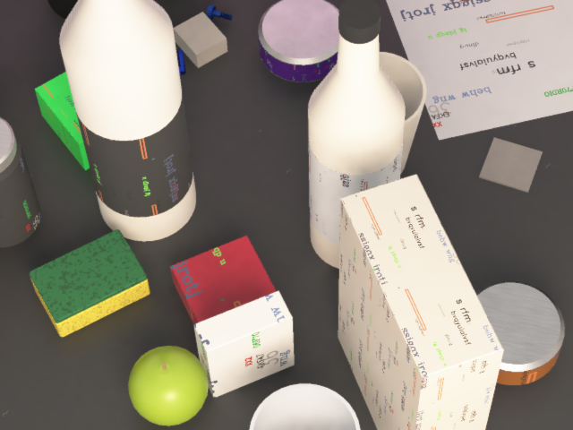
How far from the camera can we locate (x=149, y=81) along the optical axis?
1090mm

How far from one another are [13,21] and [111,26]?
38.8cm

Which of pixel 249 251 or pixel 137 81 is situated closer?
pixel 137 81

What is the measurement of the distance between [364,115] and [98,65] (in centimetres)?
20.4

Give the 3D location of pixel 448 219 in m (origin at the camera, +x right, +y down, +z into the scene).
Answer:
(0.146, 0.004, 1.277)

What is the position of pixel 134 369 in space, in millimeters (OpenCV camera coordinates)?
(-122, 125, 1150)

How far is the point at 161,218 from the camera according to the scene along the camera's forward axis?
1.246 metres

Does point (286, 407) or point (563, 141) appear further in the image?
point (563, 141)

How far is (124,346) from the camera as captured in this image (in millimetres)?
1216

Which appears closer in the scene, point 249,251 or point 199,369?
point 199,369

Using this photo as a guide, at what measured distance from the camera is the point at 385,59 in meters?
1.252

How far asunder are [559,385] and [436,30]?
0.391m

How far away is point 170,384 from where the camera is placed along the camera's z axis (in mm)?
1132

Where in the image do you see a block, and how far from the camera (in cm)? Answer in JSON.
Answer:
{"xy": [200, 39], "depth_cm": 136.9}

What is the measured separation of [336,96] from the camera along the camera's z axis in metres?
1.076

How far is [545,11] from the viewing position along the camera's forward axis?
140.4cm

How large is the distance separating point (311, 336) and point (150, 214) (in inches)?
6.87

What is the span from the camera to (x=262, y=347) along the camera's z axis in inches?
45.31

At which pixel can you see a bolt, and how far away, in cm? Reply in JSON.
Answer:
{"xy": [217, 13], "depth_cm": 139.9}
